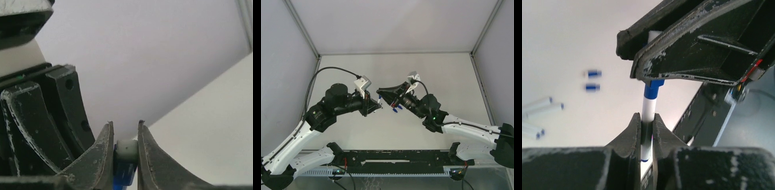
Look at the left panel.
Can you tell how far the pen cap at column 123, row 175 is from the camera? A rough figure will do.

0.12 m

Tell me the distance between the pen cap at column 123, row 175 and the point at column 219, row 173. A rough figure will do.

0.43 m

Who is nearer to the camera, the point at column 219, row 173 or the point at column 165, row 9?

the point at column 219, row 173

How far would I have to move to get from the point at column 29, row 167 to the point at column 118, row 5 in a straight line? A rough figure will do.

0.58 m

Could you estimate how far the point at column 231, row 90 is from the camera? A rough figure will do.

0.67 m

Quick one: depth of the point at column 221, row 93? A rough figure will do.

0.68 m

